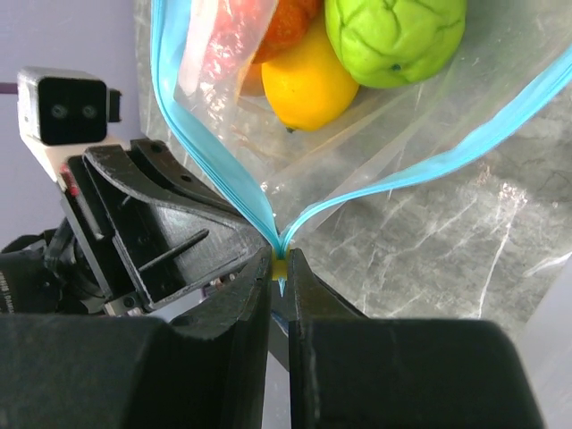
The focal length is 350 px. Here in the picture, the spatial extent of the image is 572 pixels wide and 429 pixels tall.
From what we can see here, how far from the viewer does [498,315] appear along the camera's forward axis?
0.211 m

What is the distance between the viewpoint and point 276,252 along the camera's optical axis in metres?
0.145

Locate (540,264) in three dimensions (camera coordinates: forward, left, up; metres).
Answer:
(0.188, -0.134, -0.028)

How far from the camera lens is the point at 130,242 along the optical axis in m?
0.182

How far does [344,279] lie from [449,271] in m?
0.099

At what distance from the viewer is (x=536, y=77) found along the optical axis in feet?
0.562

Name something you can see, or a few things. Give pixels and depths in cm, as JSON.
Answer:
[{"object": "lemon", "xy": [304, 85], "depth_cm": 21.2}, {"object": "lime", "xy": [393, 36], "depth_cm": 15.3}, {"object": "zipper", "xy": [246, 204], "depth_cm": 14.2}]

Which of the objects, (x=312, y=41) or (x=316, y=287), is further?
(x=312, y=41)

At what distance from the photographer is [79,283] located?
0.762 ft

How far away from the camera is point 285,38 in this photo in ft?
0.610

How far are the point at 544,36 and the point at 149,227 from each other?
218 millimetres

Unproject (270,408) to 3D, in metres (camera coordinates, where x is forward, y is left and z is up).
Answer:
(0.464, 0.030, -0.261)

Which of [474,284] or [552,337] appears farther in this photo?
[474,284]

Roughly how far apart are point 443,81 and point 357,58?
7.1 cm

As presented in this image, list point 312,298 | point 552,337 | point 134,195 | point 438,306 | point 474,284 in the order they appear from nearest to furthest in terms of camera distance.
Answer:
1. point 312,298
2. point 134,195
3. point 552,337
4. point 474,284
5. point 438,306

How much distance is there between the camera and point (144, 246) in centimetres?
18.5

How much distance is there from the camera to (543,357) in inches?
7.75

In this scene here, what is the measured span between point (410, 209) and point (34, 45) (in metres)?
0.566
